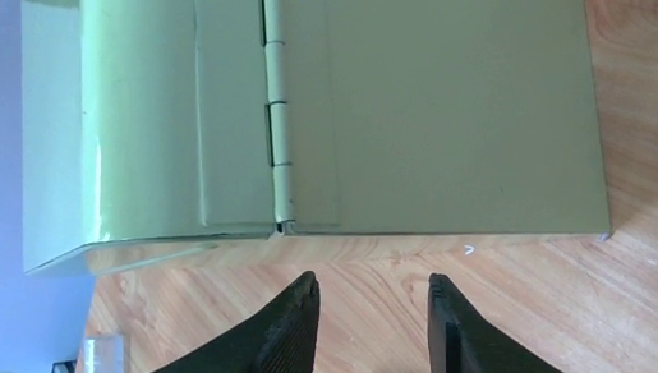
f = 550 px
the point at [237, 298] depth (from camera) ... 0.433 meters
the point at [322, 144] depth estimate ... 0.122 meters
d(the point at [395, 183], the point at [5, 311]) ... 0.665 meters
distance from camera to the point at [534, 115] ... 0.192 meters
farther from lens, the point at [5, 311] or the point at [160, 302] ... the point at [5, 311]
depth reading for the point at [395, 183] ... 0.136 meters
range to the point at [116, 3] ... 0.111 meters
